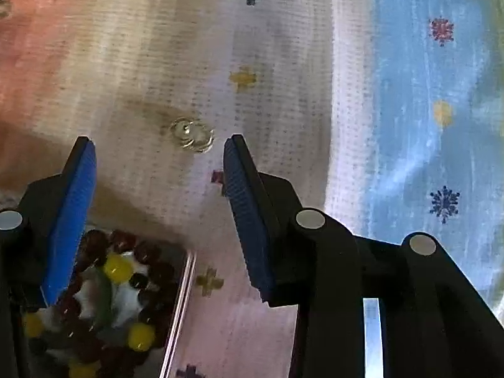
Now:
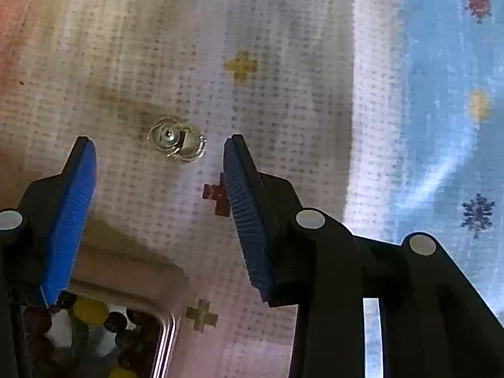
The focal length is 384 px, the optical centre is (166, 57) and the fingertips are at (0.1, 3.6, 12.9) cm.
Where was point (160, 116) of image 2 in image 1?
[178, 116]
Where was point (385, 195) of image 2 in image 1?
[360, 181]
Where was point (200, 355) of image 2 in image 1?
[208, 317]
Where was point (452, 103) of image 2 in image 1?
[416, 109]
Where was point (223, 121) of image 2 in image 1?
[228, 121]
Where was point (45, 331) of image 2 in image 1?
[74, 293]
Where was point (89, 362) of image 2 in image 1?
[110, 324]
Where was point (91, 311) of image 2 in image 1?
[119, 268]
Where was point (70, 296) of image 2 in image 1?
[101, 256]
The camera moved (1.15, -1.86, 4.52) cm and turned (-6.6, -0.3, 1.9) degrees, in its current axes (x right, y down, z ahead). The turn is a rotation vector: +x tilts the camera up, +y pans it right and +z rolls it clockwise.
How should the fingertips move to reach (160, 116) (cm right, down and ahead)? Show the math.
In image 1: (178, 116)
Lens distortion: small
Corrected for the turn = (178, 116) rotated by (6.6, 0.3, -1.9) degrees = (181, 71)
Shift in y = 71 - 116 = -45 px
Pixels from centre = 71 - 57 = 14 px
Depth = (focal length · move down - pixels from centre · move ahead) / shift = (384 · (-1.86) - 14 · 4.52) / (-45) = (-714.24 - 63.28) / (-45) = -777.52 / (-45) = 17.3 cm
Right of the camera = (x - centre x) · depth / focal length = (160 - 166) · 17.3 / 384 = -0.3 cm
Down from the camera = (y - centre y) · depth / focal length = (116 - 57) · 17.3 / 384 = 2.7 cm
From the fingertips = (right, down, depth) - fingertips = (-0.3, 2.7, 17.3) - (0.1, 3.6, 12.9) = (-0.4, -0.9, 4.4) cm
Would the fingertips close on that exact spot? no
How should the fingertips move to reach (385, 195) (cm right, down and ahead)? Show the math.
In image 1: (360, 181)
Lens distortion: too large to triangulate
Depth by eye ≈ 14.4 cm
Right of the camera ≈ 9.9 cm
Down from the camera ≈ 6.2 cm
From the fingertips = (right, down, depth) - fingertips = (9.9, 6.2, 14.4) - (0.1, 3.6, 12.9) = (9.8, 2.6, 1.5) cm
Would the fingertips close on that exact spot? no
